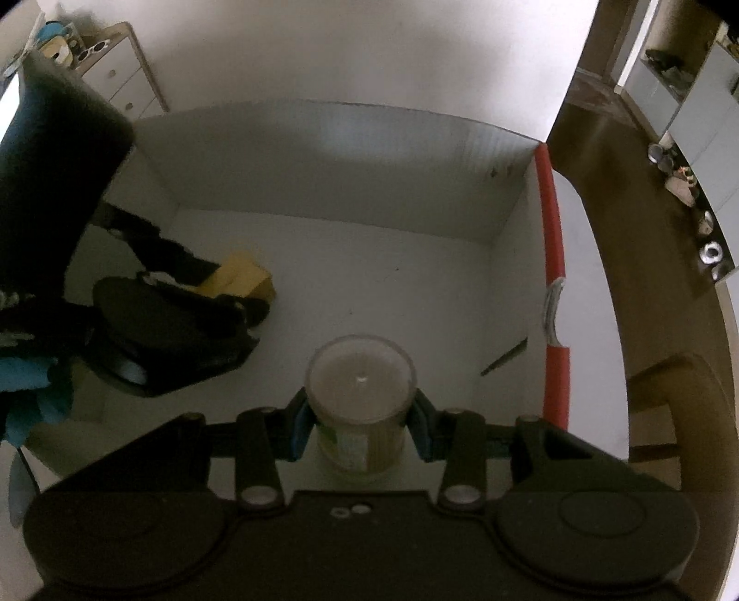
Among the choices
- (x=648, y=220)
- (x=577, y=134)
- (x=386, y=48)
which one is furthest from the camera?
(x=577, y=134)

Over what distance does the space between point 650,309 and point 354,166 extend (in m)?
1.417

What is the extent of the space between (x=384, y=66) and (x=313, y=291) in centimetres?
86.9

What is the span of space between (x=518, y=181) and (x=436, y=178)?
0.051 metres

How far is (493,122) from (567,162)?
70.1 centimetres

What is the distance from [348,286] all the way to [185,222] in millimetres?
161

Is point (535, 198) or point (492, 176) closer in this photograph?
point (535, 198)

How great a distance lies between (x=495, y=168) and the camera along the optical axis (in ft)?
0.581

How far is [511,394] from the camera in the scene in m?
0.150

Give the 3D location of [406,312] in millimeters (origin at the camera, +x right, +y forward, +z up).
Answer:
(30, 232, 2)

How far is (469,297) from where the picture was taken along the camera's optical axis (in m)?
0.234

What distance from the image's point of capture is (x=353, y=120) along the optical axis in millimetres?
170

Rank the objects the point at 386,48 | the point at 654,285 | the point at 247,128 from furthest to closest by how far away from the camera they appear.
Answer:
1. the point at 654,285
2. the point at 386,48
3. the point at 247,128

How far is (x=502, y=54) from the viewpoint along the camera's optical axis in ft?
2.198

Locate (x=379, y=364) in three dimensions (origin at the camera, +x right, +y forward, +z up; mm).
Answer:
(7, 125, -18)

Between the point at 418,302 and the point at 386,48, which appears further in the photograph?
the point at 386,48

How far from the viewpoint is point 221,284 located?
0.207m

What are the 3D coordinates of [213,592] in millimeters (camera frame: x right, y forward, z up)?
(-20, 32, -38)

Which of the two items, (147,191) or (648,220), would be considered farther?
(648,220)

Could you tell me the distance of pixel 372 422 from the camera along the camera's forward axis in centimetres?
11.0

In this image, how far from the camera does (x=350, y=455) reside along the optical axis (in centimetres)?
12.5

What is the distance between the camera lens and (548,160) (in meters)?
0.148

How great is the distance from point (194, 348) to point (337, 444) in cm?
6.3
